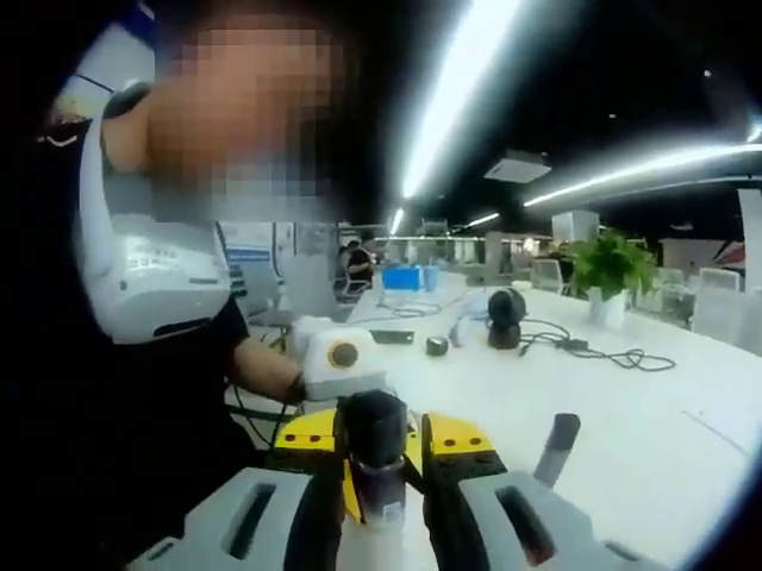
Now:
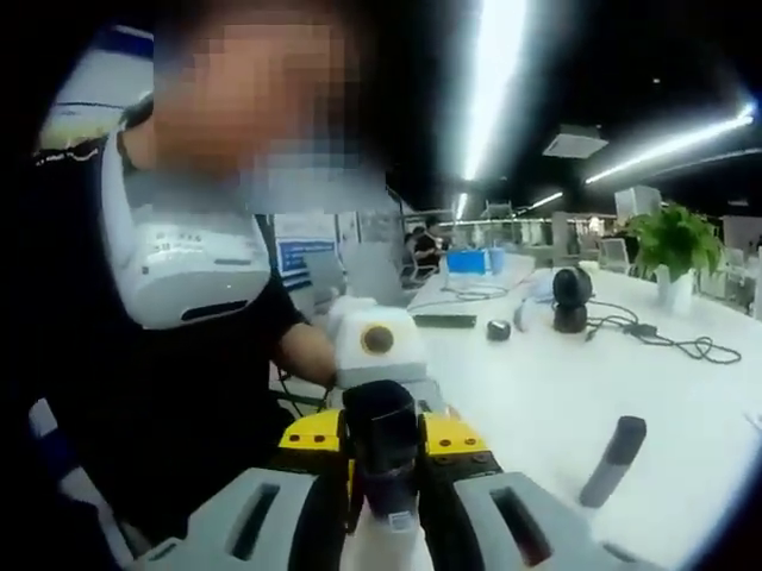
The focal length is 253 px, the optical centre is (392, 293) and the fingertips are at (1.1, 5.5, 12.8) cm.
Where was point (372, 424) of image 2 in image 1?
[370, 420]
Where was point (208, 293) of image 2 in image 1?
[180, 310]
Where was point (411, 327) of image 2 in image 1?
[372, 344]
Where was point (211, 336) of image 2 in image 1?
[172, 350]
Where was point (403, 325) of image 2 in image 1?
[365, 342]
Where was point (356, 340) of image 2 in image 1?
[324, 356]
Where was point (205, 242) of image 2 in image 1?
[180, 259]
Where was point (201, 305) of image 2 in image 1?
[172, 321]
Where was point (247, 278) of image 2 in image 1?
[213, 297]
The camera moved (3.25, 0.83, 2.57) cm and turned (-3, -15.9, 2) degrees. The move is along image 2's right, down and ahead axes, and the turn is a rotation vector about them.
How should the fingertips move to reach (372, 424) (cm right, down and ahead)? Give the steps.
In image 1: (370, 420)
Lens distortion: small
Corrected for the turn = (370, 420) rotated by (3, 15.9, -2) degrees = (445, 405)
Parallax in x = 445 - 372 = 73 px
Pixels from centre = 445 - 392 = 53 px
Depth = (focal length · move right - pixels from centre · move ahead) / parallax = (253 · 3.25 - 53 · 2.57) / 73 = (822.25 - 136.21) / 73 = 686.04 / 73 = 9.4 cm
Right of the camera ≈ -0.8 cm
Down from the camera ≈ 5.4 cm
From the fingertips = (right, down, depth) - fingertips = (-0.8, 5.4, 9.4) - (1.1, 5.5, 12.8) = (-1.9, -0.1, -3.4) cm
Between the fingers? maybe
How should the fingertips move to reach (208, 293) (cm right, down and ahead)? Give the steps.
In image 1: (180, 310)
Lens distortion: too large to triangulate
Estimated depth ≈ 18.2 cm
Right of the camera ≈ -16.5 cm
Down from the camera ≈ 0.0 cm
From the fingertips = (right, down, depth) - fingertips = (-16.5, 0.0, 18.2) - (1.1, 5.5, 12.8) = (-17.6, -5.5, 5.4) cm
Between the fingers? no
